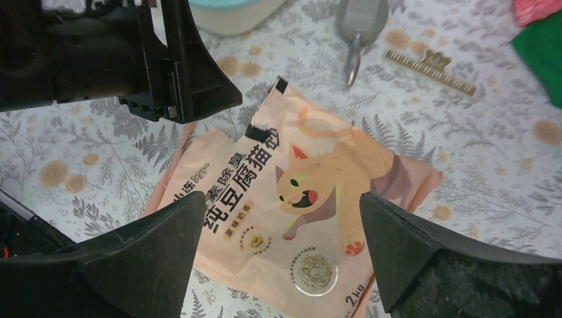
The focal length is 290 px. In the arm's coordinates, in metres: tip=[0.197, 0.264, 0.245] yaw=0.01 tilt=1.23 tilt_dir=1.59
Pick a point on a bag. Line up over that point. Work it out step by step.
Bag: at (281, 250)
Going straight down, the gripper lands at: (289, 235)
Gap right in the image ≈ -0.009 m
Gap up in the image ≈ -0.016 m
Image right, in the arm's axes = (cos(yaw), sin(yaw)) = (cos(0.01), sin(0.01)) = (1.000, 0.010)
Image up, in the arm's axes = (-sin(yaw), cos(yaw)) = (-0.010, 1.000)
Move = gap right * image right + gap up * image up = -0.009 * (1.000, 0.010) + (-0.016) * (-0.010, 1.000) = (-0.009, -0.016) m
New position = tip + move = (0.197, 0.264) + (-0.009, -0.016) = (0.188, 0.248) m
Length of the move = sqrt((-0.009)^2 + (-0.016)^2) = 0.018 m
Already lined up (within 0.02 m)? 0.018 < 0.02, so yes
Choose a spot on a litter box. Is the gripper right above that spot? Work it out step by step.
Litter box: at (225, 16)
Going straight down, the gripper lands at: (289, 235)
Gap right in the image ≈ -0.100 m
Gap up in the image ≈ 0.340 m
Image right, in the arm's axes = (cos(yaw), sin(yaw)) = (cos(0.01), sin(0.01)) = (1.000, 0.010)
Image up, in the arm's axes = (-sin(yaw), cos(yaw)) = (-0.010, 1.000)
Move = gap right * image right + gap up * image up = -0.100 * (1.000, 0.010) + 0.340 * (-0.010, 1.000) = (-0.103, 0.339) m
New position = tip + move = (0.197, 0.264) + (-0.103, 0.339) = (0.094, 0.603) m
Length of the move = sqrt((-0.103)^2 + 0.339^2) = 0.354 m
Lined up (within 0.02 m)? 0.354 >= 0.02, so no
